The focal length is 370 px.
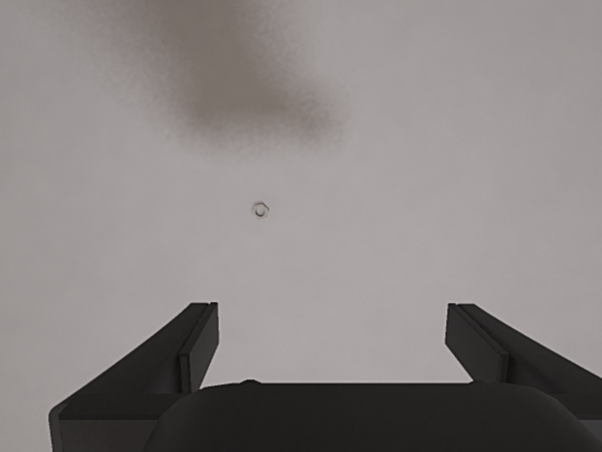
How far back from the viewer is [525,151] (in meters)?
0.32

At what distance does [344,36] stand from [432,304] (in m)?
0.25

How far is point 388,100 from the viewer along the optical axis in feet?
1.02

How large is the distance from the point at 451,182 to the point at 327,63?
0.481 feet

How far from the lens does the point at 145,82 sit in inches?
12.30

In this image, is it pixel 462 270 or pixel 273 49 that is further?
pixel 462 270

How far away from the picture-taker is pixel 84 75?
312 mm

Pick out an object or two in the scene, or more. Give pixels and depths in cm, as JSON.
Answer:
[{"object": "nut", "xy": [260, 216], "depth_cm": 33.0}]

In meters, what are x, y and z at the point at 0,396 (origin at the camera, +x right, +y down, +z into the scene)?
(-0.306, 0.174, 0.385)

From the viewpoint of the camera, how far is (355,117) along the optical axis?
31.5 centimetres

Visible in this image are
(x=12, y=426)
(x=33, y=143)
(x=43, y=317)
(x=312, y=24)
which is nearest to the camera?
(x=312, y=24)

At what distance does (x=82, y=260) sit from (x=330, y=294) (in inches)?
9.17

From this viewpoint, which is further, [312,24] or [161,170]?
[161,170]

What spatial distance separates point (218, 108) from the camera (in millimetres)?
316

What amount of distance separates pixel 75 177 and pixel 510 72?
38.0 centimetres

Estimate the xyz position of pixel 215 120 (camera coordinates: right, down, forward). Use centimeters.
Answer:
(-7.3, -9.0, 31.8)

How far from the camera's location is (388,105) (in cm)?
31.2

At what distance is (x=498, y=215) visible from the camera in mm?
331
